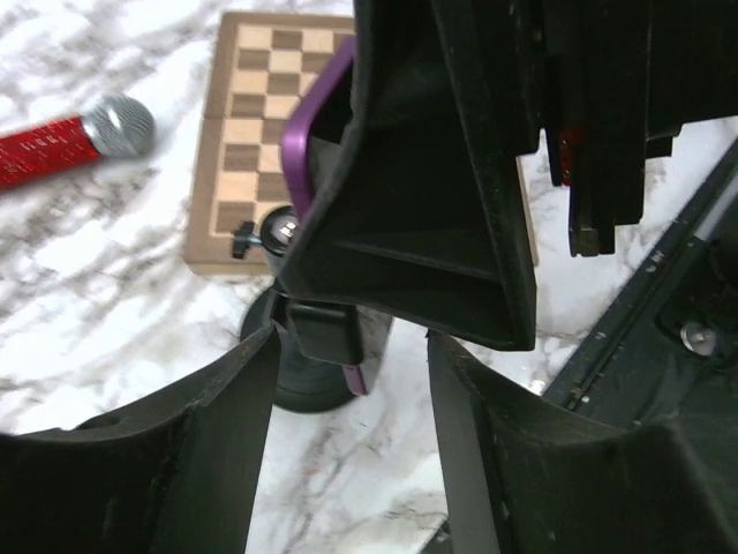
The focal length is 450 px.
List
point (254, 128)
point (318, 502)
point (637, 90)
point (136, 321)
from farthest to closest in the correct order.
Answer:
point (254, 128), point (136, 321), point (318, 502), point (637, 90)

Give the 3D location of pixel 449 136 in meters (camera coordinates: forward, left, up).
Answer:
(0.083, -0.014, 0.027)

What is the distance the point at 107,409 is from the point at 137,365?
36 mm

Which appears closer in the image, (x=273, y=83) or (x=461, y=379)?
(x=461, y=379)

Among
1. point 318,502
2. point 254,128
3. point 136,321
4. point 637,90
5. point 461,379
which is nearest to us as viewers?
point 637,90

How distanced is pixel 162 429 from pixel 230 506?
0.131ft

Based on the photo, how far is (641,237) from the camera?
42.2 cm

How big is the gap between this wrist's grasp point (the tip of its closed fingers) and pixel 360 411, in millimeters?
208

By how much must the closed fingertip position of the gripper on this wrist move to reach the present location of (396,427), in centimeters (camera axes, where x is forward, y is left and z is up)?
(19.0, -2.4, -9.0)

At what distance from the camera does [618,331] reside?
1.260 feet

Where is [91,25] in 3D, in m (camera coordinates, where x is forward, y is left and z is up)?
(0.473, 0.297, 0.271)

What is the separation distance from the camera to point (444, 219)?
0.330 feet

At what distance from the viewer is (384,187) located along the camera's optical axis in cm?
9.9

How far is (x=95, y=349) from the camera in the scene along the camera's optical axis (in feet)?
1.127

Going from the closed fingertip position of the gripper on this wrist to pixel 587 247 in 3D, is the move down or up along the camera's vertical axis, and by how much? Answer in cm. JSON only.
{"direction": "up", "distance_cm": 2.7}

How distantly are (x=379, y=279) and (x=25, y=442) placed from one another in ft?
0.299

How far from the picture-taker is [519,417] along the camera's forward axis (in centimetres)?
7.7

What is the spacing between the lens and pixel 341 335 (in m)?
0.157

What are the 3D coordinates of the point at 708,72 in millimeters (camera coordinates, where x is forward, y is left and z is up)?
(79, -59, 37)

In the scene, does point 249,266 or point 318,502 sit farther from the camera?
point 249,266

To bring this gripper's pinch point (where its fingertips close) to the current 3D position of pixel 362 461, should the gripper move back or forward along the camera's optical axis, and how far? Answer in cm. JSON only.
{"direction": "forward", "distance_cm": 17.9}

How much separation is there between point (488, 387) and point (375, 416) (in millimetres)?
261

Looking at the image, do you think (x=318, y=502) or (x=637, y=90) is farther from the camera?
(x=318, y=502)

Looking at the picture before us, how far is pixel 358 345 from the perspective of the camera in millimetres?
162

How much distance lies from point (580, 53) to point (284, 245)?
0.139 m

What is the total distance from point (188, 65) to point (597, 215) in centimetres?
48.2

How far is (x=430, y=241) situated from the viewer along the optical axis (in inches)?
4.10
